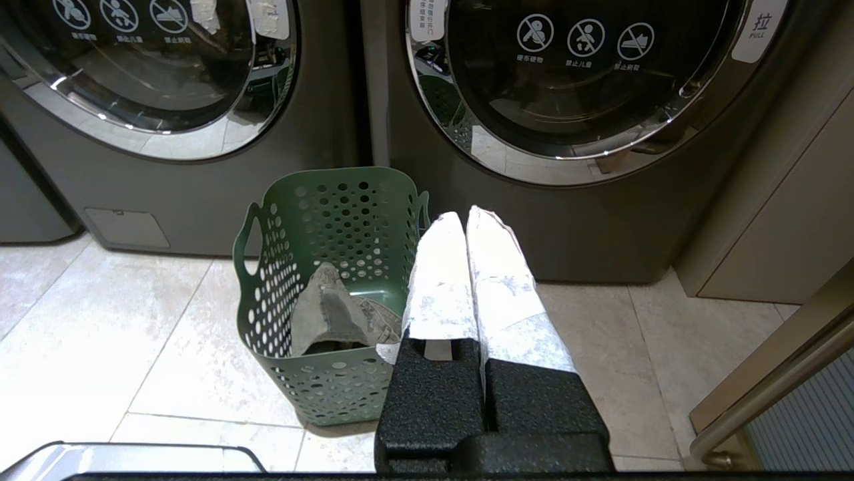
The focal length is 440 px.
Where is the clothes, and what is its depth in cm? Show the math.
Position in the image: (333, 314)
Edge pixels: (293, 309), (392, 311)
Size in the image = sqrt((392 - 293)**2 + (311 - 309)**2) = 99 px
Actual size ~ 18.4 cm
Depth = focal length * actual size / size in the image = 440 * 18.4 / 99 = 81.8 cm
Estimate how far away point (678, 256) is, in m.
1.025
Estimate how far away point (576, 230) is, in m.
0.892
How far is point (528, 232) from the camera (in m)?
0.905
